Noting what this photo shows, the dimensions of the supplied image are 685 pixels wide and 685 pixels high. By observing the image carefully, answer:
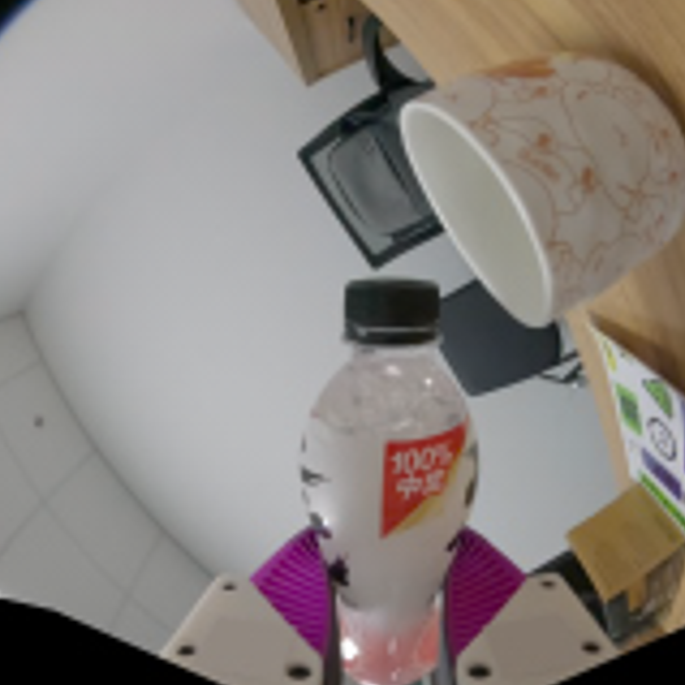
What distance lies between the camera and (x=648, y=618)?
22.5cm

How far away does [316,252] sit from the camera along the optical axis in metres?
1.37

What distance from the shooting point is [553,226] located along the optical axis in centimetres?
7.7

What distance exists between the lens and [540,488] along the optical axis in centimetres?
155.5

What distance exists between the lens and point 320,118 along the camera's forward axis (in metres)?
1.23

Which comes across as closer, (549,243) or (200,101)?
(549,243)

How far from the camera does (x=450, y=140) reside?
5.16 inches

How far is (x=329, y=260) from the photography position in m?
1.37

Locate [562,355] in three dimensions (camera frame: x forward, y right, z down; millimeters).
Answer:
(1111, 731, 31)

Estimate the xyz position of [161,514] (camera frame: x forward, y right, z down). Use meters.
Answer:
(1.761, -1.042, 0.917)

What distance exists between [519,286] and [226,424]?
5.221 feet

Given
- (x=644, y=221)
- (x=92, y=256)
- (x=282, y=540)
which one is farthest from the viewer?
(x=282, y=540)

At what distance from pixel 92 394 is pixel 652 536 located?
82.60 inches

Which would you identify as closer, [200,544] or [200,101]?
[200,101]

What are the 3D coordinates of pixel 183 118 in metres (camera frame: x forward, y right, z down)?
(1.243, -0.687, -0.937)

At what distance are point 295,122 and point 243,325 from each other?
0.81 meters

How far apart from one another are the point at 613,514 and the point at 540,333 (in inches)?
36.28

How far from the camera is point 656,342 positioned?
0.17 meters

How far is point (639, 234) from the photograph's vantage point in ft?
0.26

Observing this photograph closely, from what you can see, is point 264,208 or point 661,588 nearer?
point 661,588

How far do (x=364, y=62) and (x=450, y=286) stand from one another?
972 millimetres

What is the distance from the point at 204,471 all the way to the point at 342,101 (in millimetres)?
1702

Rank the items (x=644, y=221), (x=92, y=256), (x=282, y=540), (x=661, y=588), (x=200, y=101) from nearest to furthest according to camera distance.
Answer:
(x=644, y=221) → (x=661, y=588) → (x=200, y=101) → (x=92, y=256) → (x=282, y=540)
